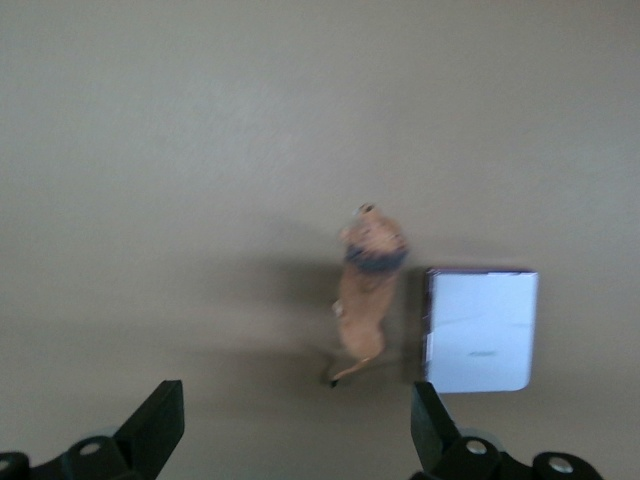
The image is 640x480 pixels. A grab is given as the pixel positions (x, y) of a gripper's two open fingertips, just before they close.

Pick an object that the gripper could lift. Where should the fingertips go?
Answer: [[411, 342], [533, 327]]

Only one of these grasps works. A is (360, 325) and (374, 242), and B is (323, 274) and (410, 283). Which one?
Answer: B

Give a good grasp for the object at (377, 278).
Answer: [[324, 281], [409, 286]]

